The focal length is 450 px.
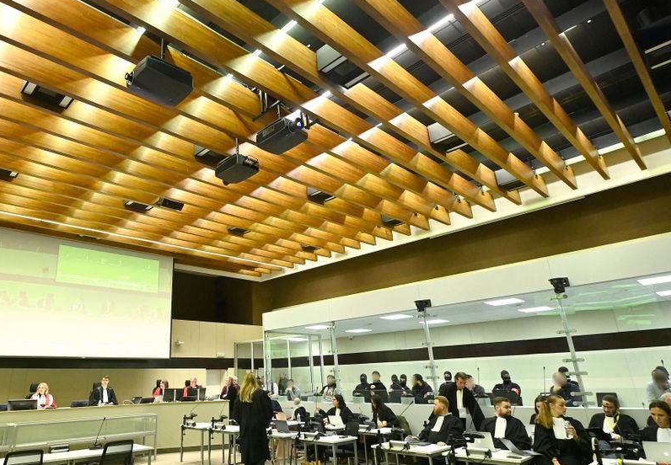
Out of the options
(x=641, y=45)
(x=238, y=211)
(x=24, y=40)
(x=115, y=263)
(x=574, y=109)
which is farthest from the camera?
(x=115, y=263)

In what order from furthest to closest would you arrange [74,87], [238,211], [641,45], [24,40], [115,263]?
[115,263] → [238,211] → [641,45] → [74,87] → [24,40]

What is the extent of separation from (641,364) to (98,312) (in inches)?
399

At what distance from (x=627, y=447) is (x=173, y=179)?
252 inches

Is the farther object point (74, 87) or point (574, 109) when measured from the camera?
point (574, 109)

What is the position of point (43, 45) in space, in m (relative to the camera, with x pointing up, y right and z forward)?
(1.78, -2.77, 3.91)

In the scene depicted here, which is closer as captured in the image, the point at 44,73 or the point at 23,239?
the point at 44,73

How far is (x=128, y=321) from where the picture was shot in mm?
10254

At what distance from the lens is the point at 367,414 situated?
916 cm

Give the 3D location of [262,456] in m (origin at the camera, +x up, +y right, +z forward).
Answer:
(-3.25, -1.09, 6.50)

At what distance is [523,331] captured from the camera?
8.42 m

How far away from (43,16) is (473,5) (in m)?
3.68

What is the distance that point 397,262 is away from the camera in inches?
443

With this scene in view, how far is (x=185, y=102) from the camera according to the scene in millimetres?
5105

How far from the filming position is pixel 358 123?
5794 mm

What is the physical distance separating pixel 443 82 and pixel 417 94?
69cm

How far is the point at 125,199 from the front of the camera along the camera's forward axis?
7679 mm

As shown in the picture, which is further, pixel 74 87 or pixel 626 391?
pixel 626 391

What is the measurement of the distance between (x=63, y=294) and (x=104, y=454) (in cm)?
552

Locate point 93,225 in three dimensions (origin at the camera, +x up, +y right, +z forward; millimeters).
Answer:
(153, -5053, 8812)

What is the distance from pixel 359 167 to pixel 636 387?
4961 mm

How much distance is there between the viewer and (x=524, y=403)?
7.83 metres

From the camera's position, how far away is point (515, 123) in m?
6.17
